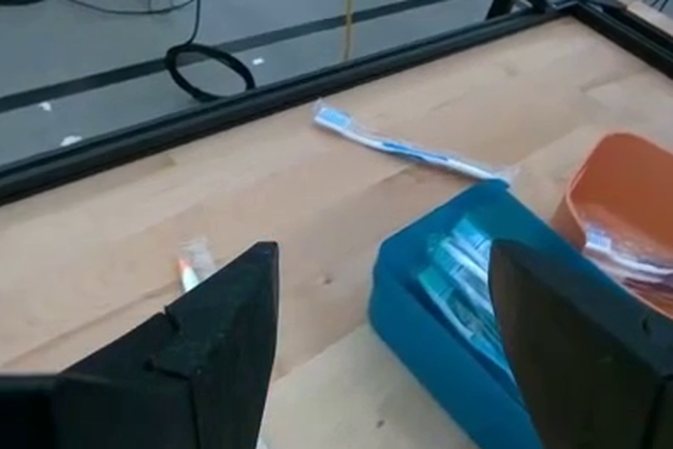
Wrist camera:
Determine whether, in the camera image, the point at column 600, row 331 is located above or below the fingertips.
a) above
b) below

b) below

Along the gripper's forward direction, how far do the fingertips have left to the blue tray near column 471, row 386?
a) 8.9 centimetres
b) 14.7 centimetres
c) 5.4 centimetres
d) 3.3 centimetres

b) 14.7 centimetres

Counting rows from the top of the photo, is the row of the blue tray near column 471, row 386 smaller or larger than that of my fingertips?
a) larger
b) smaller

a) larger

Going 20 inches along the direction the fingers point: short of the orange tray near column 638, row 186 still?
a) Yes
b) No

b) No

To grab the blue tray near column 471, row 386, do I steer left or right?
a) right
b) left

a) right

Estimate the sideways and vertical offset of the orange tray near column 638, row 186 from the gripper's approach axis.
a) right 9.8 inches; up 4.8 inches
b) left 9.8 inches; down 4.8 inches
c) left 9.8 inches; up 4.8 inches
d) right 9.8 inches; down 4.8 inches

d) right 9.8 inches; down 4.8 inches

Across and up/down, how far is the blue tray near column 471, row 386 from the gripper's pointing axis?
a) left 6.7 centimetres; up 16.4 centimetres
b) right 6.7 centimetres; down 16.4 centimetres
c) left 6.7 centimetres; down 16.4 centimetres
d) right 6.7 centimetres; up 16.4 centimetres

b) right 6.7 centimetres; down 16.4 centimetres

